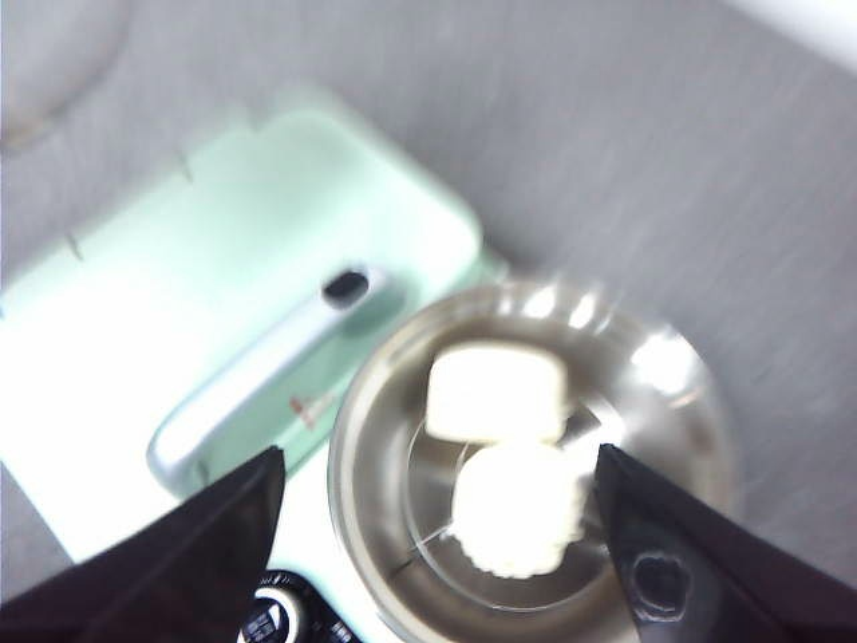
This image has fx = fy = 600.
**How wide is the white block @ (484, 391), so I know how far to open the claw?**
Approximately 4.3cm.

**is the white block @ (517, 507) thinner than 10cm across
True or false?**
True.

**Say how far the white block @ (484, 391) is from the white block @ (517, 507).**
Approximately 4.8cm.

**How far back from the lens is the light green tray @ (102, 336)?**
Approximately 31.1cm.

